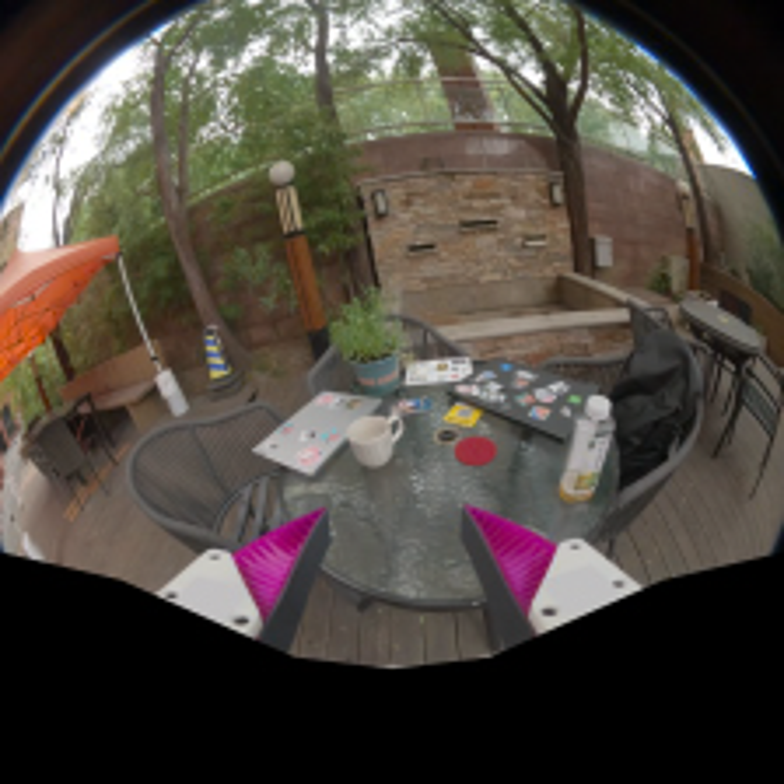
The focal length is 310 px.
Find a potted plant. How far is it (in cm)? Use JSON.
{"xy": [362, 334], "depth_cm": 81.3}
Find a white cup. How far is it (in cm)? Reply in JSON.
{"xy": [372, 446], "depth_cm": 58.8}
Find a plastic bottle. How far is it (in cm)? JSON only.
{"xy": [593, 435], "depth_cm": 38.7}
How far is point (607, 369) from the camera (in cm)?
89.7
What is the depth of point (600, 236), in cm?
312.7
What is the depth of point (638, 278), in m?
3.36
